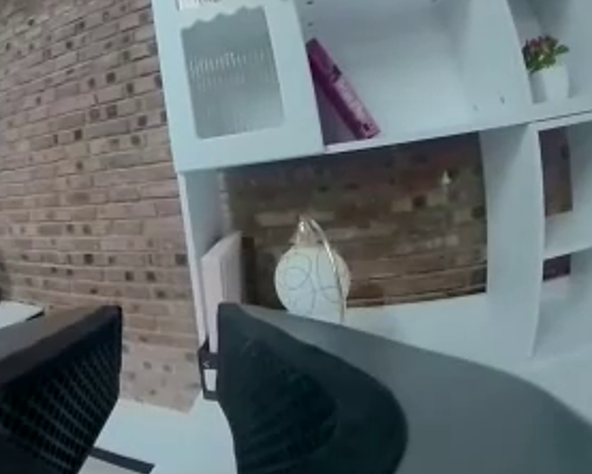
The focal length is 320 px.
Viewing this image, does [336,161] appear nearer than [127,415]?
Yes

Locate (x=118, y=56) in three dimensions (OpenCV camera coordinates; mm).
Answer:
(-575, -606, 851)

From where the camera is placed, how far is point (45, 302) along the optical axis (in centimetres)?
111.4

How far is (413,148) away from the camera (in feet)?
3.022

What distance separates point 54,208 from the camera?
3.290 feet

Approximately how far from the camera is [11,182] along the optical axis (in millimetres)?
981

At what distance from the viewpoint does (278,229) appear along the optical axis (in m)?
0.993

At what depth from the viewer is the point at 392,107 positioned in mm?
824

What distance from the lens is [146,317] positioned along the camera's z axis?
109.5cm

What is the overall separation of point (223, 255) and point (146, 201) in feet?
1.587

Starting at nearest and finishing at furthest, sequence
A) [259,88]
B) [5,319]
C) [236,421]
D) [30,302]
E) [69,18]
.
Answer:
[236,421] < [259,88] < [69,18] < [5,319] < [30,302]

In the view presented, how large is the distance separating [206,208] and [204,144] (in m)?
0.213

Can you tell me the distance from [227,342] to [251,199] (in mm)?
875

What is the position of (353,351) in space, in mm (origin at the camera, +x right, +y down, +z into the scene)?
(15, 29, 88)

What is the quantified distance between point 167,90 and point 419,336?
86.7 centimetres

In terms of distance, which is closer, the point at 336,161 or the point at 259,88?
the point at 259,88

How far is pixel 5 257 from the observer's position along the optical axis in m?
1.076

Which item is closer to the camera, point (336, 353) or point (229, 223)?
point (336, 353)

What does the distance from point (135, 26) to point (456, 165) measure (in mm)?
1100

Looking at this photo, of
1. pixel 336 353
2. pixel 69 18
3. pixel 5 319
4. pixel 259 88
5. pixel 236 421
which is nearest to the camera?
pixel 336 353

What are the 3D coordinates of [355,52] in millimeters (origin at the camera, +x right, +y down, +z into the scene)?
(185, -464, 786)

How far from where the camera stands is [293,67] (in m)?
0.567

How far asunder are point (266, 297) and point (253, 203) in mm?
300
